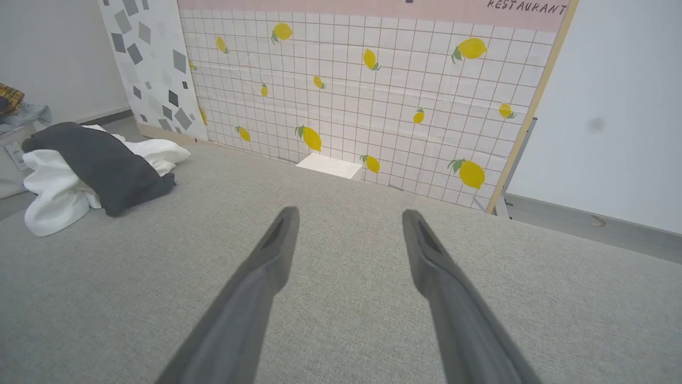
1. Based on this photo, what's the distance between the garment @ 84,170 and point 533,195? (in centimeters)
124.9 cm or so.
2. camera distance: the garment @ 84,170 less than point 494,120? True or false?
True.
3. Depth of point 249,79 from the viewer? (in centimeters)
Roughly 102.4 cm.
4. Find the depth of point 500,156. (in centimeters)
Around 79.4 cm.
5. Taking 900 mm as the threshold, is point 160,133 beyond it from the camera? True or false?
True.
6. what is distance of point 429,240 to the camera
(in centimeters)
Depth: 9.0 cm.
